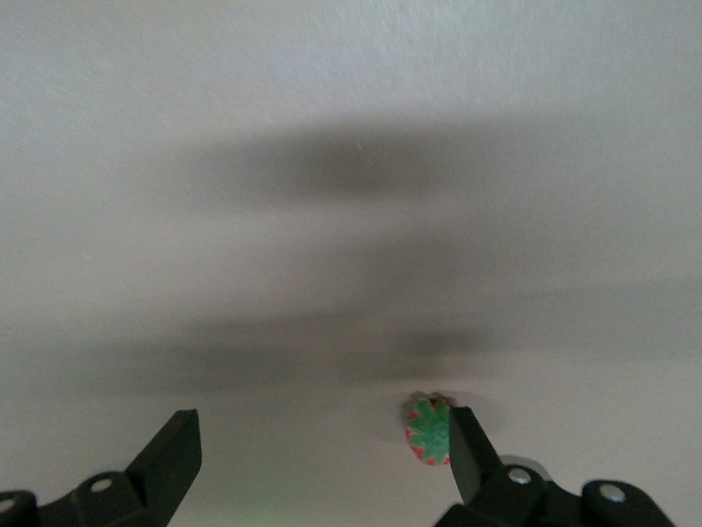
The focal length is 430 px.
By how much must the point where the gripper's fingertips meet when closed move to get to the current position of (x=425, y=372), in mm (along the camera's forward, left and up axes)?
(59, -48, 3)

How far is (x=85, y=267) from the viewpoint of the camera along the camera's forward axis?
0.222m

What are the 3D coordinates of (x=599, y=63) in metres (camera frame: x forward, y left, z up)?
(0.157, -0.092, 0.076)

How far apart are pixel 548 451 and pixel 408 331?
0.109 m

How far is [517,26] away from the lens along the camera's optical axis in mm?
156

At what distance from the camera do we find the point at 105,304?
23.0 cm

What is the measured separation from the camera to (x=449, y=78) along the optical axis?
0.167 metres

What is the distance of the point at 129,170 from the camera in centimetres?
19.9

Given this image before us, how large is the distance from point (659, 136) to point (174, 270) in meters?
0.224

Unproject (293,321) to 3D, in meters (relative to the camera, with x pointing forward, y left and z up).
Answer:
(0.220, 0.031, -0.029)

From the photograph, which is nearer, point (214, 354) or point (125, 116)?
point (125, 116)

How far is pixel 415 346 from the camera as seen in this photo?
0.217 metres

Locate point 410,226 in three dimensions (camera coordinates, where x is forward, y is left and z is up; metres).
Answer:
(0.193, -0.026, 0.017)

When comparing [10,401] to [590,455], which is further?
[10,401]

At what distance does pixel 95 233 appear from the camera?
214 mm

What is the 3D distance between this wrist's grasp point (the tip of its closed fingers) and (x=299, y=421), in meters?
0.090

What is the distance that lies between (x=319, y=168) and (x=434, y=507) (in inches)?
8.51

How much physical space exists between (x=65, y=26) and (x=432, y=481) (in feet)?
0.967

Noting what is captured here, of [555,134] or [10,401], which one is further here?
[10,401]

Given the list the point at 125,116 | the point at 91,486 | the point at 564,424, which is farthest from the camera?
the point at 564,424

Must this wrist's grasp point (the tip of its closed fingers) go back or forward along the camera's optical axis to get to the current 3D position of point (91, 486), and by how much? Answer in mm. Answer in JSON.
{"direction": "back", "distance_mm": 61}

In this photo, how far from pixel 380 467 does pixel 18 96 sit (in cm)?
26.6

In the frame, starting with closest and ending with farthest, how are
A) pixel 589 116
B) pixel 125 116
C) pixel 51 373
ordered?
1. pixel 589 116
2. pixel 125 116
3. pixel 51 373

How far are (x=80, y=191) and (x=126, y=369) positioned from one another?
0.105 m

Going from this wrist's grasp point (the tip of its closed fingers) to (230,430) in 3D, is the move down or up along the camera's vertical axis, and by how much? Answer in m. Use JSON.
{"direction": "down", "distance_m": 0.040}

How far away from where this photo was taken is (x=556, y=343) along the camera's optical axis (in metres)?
0.207

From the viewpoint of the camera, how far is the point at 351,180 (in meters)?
0.188
